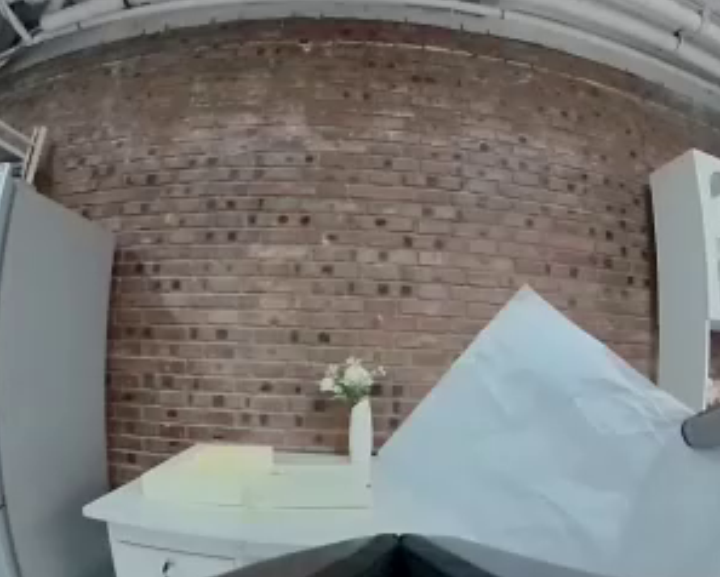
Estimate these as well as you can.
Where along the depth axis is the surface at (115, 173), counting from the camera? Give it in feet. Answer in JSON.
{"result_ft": 4.6}
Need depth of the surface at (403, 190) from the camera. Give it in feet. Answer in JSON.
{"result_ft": 4.5}
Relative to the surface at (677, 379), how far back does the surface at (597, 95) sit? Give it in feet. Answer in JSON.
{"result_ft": 1.4}
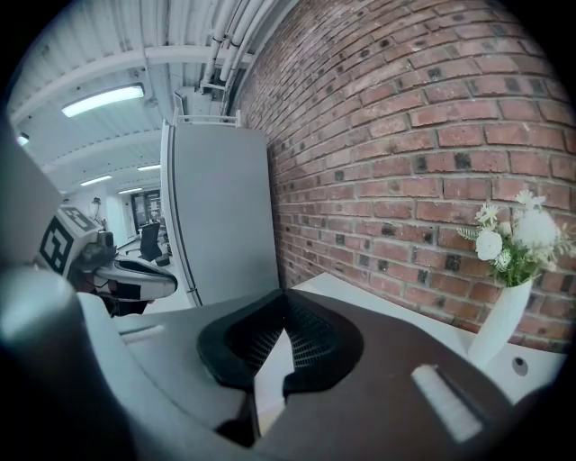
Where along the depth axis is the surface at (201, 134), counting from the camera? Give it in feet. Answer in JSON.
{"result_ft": 1.7}
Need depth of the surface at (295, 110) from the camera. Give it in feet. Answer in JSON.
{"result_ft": 1.9}
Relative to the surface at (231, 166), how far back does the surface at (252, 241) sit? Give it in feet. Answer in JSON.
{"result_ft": 0.4}
